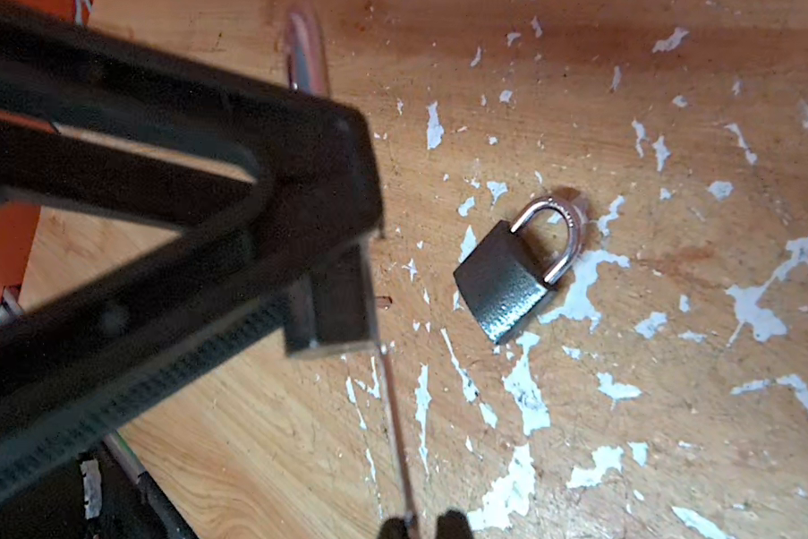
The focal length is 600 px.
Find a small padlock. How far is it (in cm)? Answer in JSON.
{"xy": [502, 279], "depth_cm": 21.3}
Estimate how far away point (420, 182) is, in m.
0.263
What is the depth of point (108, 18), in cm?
55.0
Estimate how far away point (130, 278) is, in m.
0.061
